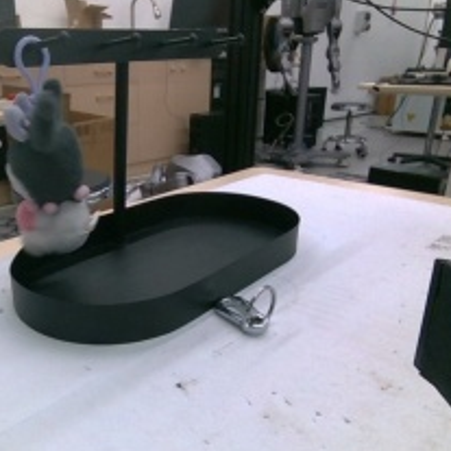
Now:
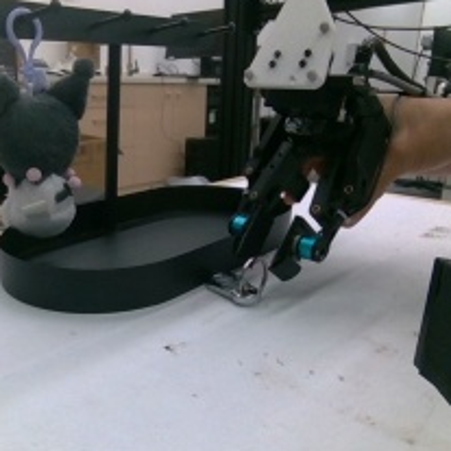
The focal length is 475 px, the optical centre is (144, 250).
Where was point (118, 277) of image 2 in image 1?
[130, 311]
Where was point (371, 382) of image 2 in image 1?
[376, 426]
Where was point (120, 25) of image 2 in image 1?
[129, 44]
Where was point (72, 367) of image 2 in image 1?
[88, 408]
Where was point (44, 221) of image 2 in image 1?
[55, 246]
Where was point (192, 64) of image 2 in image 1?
hidden
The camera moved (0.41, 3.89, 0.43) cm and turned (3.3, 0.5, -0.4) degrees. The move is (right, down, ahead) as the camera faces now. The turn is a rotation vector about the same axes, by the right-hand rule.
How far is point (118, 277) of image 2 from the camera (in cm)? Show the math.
Same point in image 1: (130, 311)
Lens distortion: small
With the camera's turn undone = (130, 311) rotated by (-3.3, -0.5, 0.4) degrees = (125, 339)
Parallax in y = 339 - 277 = 62 px
Pixels from centre = 339 - 250 = 89 px
Depth = (focal length × move down - pixels from centre × move ahead) / parallax = (475 × 3.89 - 89 × 0.43) / 62 = (1847.75 - 38.27) / 62 = 1809.48 / 62 = 29.2 cm
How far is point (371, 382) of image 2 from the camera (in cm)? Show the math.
Same point in image 1: (376, 426)
Lens distortion: small
With the camera's turn undone = (376, 426) rotated by (-3.3, -0.5, 0.4) degrees = (375, 459)
Parallax in y = 459 - 382 = 77 px
Pixels from centre = 459 - 250 = 209 px
Depth = (focal length × move down - pixels from centre × move ahead) / parallax = (475 × 3.89 - 209 × 0.43) / 77 = (1847.75 - 89.87) / 77 = 1757.88 / 77 = 22.8 cm
